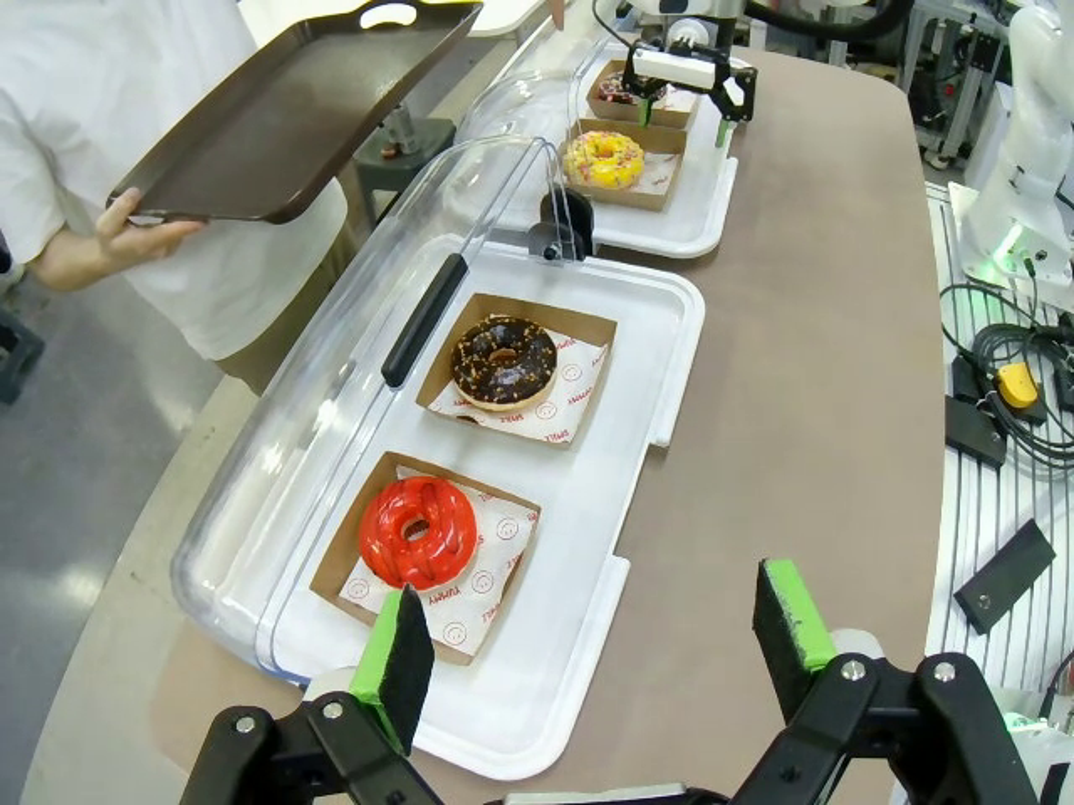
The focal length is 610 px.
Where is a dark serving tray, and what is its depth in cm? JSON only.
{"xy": [252, 155], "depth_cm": 49.3}
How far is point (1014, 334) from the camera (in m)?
0.665
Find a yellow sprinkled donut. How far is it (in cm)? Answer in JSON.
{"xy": [601, 158], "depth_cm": 66.4}
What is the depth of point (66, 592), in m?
1.389
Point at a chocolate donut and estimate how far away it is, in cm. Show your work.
Pixel: (505, 356)
Opposite edges: (452, 363), (556, 363)
Size in the image = 556 - 452 = 104 px
True size: about 9.1 cm
Depth = focal length * true size / size in the image = 610 * 9.1 / 104 = 53.4 cm
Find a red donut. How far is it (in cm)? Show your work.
Pixel: (427, 560)
Opposite edges: (377, 575), (460, 492)
Size in the image = sqrt((460 - 377)^2 + (575 - 492)^2) = 117 px
True size: about 8.9 cm
Depth = focal length * true size / size in the image = 610 * 8.9 / 117 = 46.4 cm
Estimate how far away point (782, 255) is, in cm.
59.6
